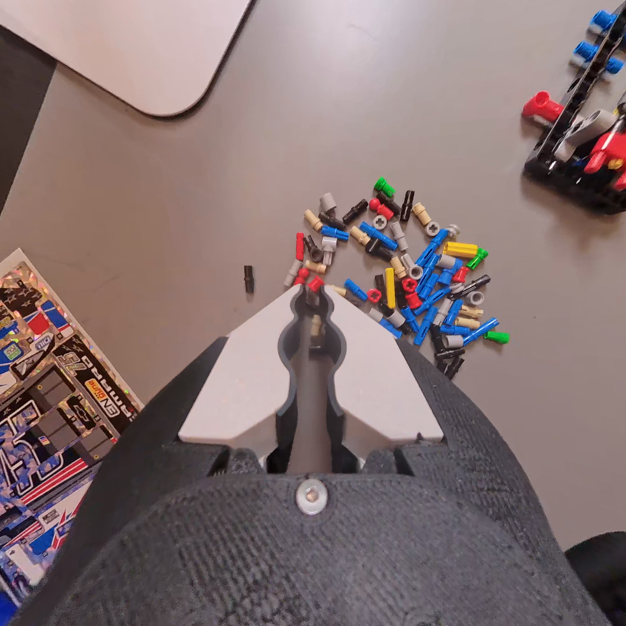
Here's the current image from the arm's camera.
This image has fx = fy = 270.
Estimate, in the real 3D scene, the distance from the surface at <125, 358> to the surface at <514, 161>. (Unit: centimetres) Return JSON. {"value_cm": 25.7}
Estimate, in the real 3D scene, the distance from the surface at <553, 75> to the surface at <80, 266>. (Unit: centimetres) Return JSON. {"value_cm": 28.8}
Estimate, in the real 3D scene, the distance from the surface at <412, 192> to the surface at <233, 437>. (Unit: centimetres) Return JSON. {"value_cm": 14.6}
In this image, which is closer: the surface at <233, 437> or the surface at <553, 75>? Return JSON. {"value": "surface at <233, 437>"}
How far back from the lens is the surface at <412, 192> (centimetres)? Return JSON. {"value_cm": 14.7}
